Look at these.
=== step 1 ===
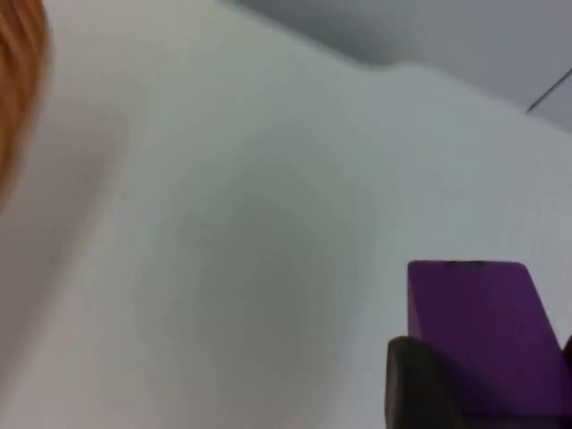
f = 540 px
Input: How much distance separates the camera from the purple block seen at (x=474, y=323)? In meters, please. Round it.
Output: 0.12 metres.
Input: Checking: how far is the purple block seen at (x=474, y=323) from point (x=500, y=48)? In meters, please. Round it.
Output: 0.40 metres.
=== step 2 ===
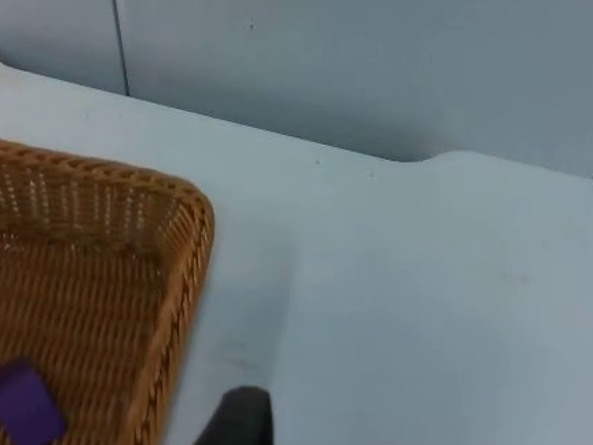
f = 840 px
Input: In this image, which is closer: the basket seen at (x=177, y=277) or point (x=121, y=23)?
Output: The basket seen at (x=177, y=277).
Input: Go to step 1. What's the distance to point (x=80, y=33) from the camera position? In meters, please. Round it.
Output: 0.42 metres.
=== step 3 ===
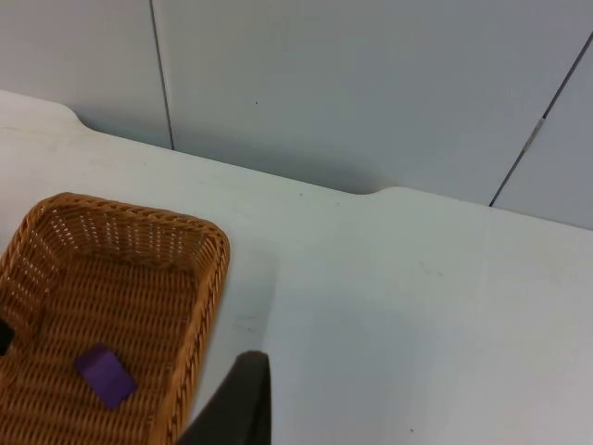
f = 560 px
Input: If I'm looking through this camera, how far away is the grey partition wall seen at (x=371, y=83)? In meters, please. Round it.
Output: 0.56 metres.
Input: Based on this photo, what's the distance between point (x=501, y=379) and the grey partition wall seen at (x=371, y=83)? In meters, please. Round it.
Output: 0.32 metres.
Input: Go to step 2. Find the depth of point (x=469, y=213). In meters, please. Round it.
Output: 0.65 metres.
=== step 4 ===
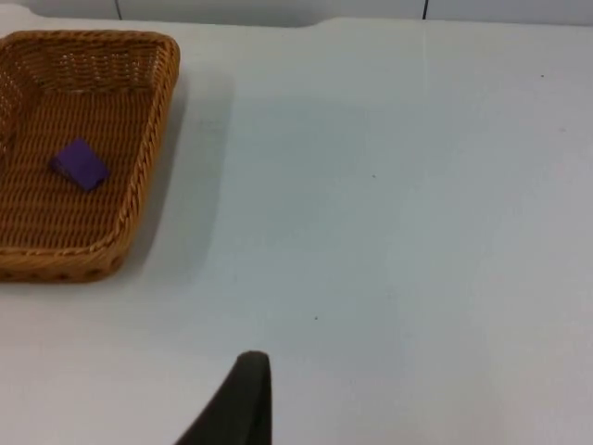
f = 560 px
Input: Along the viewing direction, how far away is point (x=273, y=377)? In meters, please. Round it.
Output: 0.41 metres.
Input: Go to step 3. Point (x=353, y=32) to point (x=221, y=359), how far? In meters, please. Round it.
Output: 0.33 metres.
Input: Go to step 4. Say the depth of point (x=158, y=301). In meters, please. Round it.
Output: 0.45 metres.
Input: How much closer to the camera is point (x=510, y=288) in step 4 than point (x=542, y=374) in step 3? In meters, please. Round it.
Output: 0.10 metres.
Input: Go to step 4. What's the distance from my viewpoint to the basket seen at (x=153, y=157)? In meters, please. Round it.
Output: 0.50 metres.
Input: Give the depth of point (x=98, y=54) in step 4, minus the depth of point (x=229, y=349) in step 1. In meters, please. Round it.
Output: 0.23 metres.
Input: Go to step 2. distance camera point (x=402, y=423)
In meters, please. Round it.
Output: 0.54 metres.
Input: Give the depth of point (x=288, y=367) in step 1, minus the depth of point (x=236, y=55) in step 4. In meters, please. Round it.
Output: -0.31 metres.
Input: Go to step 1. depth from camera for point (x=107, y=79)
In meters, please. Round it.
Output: 0.41 metres.
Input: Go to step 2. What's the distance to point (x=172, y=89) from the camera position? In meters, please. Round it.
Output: 0.71 metres.
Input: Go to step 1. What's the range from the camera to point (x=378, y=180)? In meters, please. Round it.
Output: 0.44 metres.
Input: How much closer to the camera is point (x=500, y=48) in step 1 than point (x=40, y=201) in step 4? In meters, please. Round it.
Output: 0.07 metres.
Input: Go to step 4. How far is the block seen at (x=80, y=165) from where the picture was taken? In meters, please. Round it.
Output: 0.52 metres.
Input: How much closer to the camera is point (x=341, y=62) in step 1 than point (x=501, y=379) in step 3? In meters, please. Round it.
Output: 0.08 metres.
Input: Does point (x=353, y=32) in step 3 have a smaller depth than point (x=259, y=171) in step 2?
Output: Yes.
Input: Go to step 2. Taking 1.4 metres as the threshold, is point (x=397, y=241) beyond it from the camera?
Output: No.
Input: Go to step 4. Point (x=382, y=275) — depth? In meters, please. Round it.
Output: 0.47 metres.
